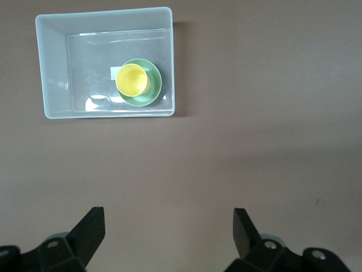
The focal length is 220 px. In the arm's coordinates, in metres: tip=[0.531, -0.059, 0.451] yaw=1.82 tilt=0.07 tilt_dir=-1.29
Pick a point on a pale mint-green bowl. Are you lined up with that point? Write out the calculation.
Pale mint-green bowl: at (151, 93)
Where the gripper would land: (190, 145)
Offset right in the picture: about -0.093 m
Offset up in the picture: about 0.140 m
Picture right, in the arm's axes = (cos(yaw), sin(yaw)) = (cos(1.82), sin(1.82)) = (-0.247, 0.969)
Picture up, in the arm's axes = (-sin(yaw), cos(yaw)) = (-0.969, -0.247)
Move = offset right * picture right + offset up * picture up = -0.093 * (-0.247, 0.969) + 0.140 * (-0.969, -0.247) = (-0.113, -0.125) m
Target = tip + move = (0.531, -0.059) + (-0.113, -0.125) = (0.418, -0.184) m
Distance to move = sqrt((-0.113)^2 + (-0.125)^2) = 0.169 m
Lined up (within 0.02 m)? 0.169 >= 0.02, so no
